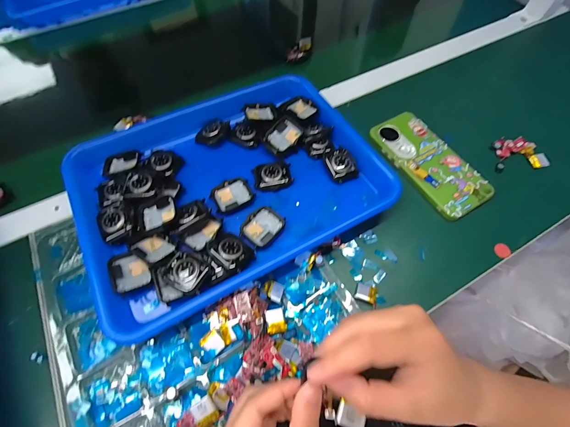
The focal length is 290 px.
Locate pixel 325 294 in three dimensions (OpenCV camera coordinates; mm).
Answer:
(42, 83, 295)

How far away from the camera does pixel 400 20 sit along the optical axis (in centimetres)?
100.3

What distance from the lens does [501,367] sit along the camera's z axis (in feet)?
2.058

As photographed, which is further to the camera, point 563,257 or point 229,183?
point 563,257

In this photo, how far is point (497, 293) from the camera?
0.651 m

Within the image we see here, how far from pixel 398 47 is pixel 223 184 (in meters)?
1.037

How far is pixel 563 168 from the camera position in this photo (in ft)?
1.204

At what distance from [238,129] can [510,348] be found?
0.677 meters

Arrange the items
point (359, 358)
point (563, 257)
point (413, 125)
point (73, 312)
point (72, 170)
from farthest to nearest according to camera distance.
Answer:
point (563, 257), point (413, 125), point (72, 170), point (73, 312), point (359, 358)

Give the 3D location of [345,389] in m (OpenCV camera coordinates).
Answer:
(0.039, 0.114, 0.186)

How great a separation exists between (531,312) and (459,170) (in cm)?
48.3

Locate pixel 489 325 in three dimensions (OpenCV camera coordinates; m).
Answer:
(0.422, 0.230, 0.595)

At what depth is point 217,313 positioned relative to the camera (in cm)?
27.6

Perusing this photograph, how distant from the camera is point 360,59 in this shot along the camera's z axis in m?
0.931

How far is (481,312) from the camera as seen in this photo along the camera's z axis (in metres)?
0.598

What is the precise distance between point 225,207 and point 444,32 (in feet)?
3.607

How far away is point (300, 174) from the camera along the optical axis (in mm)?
346

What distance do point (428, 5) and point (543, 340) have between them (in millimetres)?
1069

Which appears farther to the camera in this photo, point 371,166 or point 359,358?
point 371,166

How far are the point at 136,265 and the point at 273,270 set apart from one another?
141mm

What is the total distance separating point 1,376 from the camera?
0.270m

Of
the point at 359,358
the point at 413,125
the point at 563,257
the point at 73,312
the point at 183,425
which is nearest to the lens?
the point at 359,358

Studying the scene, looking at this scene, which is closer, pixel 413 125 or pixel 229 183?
pixel 229 183
